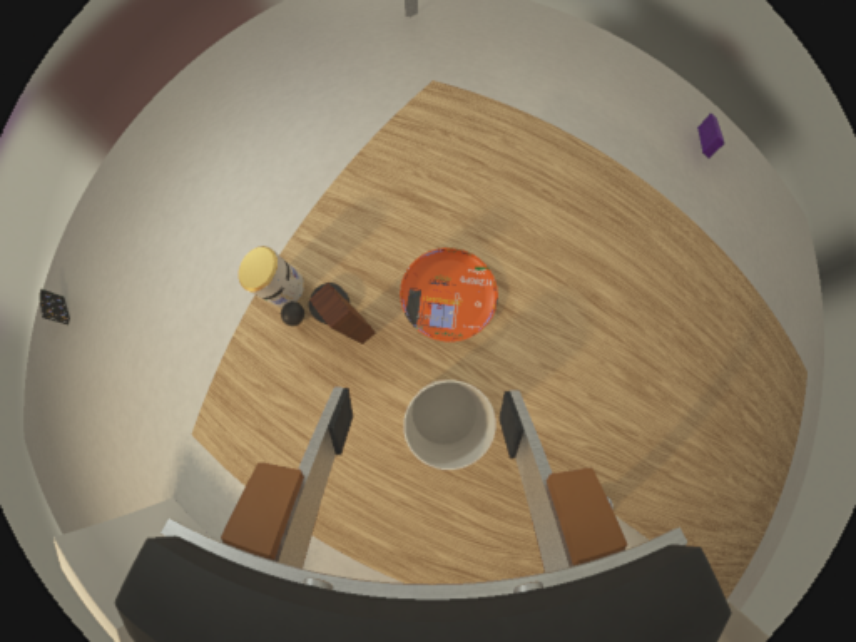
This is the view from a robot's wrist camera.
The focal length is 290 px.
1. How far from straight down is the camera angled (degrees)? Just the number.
11
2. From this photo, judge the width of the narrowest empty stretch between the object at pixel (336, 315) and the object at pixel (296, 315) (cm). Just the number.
7.2
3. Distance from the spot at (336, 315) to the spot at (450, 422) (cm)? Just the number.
24.8
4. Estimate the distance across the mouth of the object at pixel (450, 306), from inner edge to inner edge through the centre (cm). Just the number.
15.4
